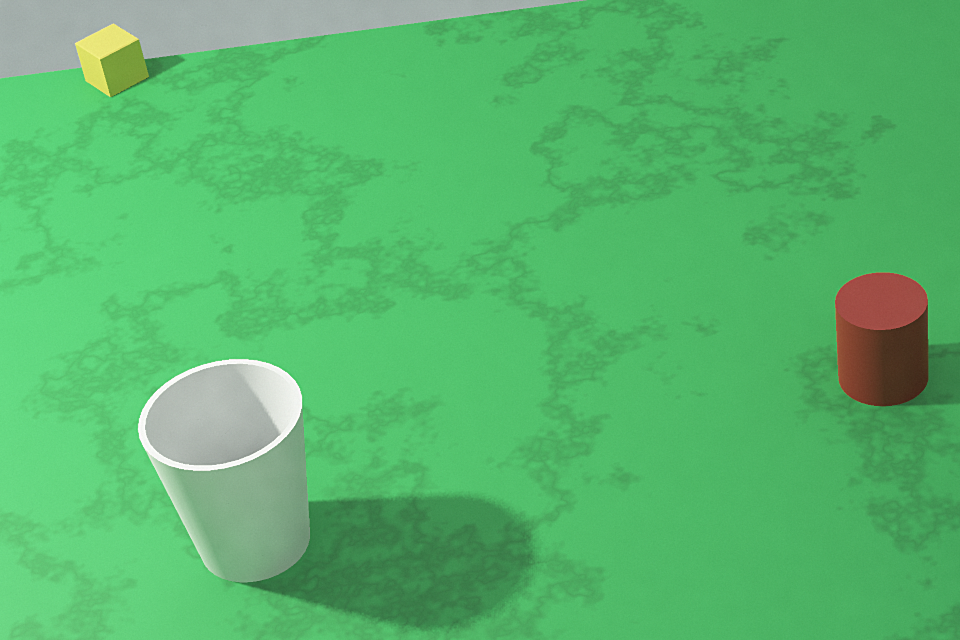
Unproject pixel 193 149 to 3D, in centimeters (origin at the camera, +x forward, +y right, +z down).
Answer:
(130.0, -16.5, -9.8)

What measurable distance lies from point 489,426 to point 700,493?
0.114 m

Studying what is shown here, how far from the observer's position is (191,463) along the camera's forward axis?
1.029 metres

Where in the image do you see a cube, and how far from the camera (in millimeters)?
[112, 60], 1345 millimeters

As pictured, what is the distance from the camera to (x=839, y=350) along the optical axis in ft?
3.458

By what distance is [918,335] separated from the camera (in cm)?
103.5

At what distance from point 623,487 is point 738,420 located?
2.67 inches

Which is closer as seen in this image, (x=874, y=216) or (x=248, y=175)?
(x=874, y=216)

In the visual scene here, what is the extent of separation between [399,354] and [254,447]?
0.120 metres

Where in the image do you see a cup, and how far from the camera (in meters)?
[248, 494], 0.977 meters

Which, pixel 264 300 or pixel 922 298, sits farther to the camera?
pixel 264 300

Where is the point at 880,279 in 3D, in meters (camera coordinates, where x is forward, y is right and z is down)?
(1.053, 0.187, -0.019)

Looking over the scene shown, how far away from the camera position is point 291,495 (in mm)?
997

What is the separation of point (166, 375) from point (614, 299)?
0.755 feet

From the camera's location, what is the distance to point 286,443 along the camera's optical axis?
97.5cm

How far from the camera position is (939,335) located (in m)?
1.088

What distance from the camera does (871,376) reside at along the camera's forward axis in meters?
1.045

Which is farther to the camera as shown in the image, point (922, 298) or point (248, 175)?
point (248, 175)

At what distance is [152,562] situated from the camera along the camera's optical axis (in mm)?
1039
